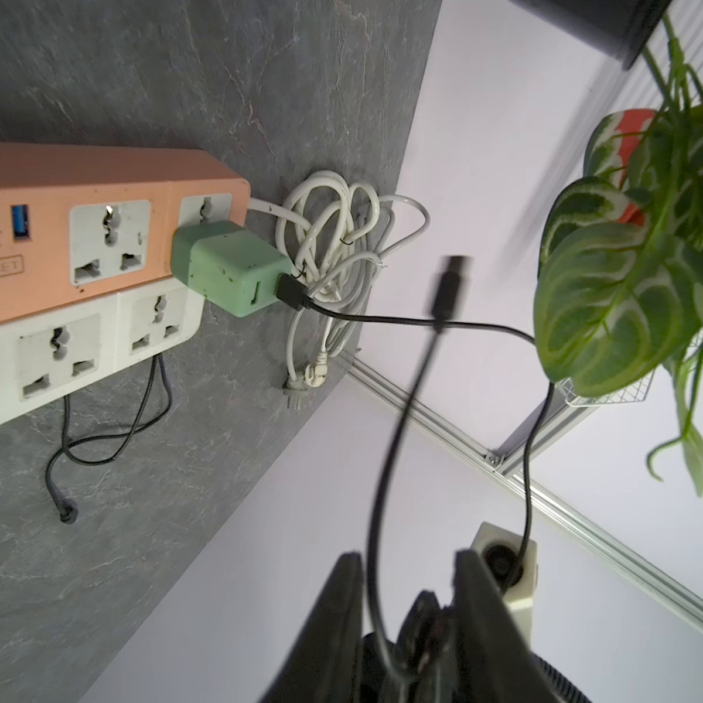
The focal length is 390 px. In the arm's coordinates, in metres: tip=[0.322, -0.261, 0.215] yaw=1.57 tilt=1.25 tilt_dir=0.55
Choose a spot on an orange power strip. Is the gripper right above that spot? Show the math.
Orange power strip: pixel (15, 244)
Spot straight below the gripper: left of the picture
Offset right in the picture ≈ 0.005 m
Offset up in the picture ≈ -0.027 m
Picture right, in the arm's axes = (cos(yaw), sin(yaw)) = (cos(1.57), sin(1.57)) = (0.001, 1.000)
Picture up, in the arm's axes = (-sin(yaw), cos(yaw)) = (-1.000, 0.001)
Move = offset right · picture right + offset up · picture up = 0.005 · (0.001, 1.000) + (-0.027) · (-1.000, 0.001) = (0.027, 0.005) m
Goal = tip + move = (0.322, -0.261) + (0.027, 0.005) = (0.349, -0.256) m
Distance to move = √(0.027² + 0.005²) = 0.027 m
Lined up (within 0.02 m)? 0.027 ≥ 0.02, so no
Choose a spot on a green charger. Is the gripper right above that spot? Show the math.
Green charger: pixel (232, 268)
Spot straight below the gripper: left of the picture
Offset right in the picture ≈ 0.042 m
Offset up in the picture ≈ -0.080 m
Picture right, in the arm's axes = (cos(yaw), sin(yaw)) = (cos(1.57), sin(1.57)) = (0.001, 1.000)
Picture up, in the arm's axes = (-sin(yaw), cos(yaw)) = (-1.000, 0.001)
Move = offset right · picture right + offset up · picture up = 0.042 · (0.001, 1.000) + (-0.080) · (-1.000, 0.001) = (0.080, 0.042) m
Goal = tip + move = (0.322, -0.261) + (0.080, 0.042) = (0.402, -0.219) m
Distance to move = √(0.080² + 0.042²) = 0.090 m
Lined up (within 0.02 m)? 0.090 ≥ 0.02, so no
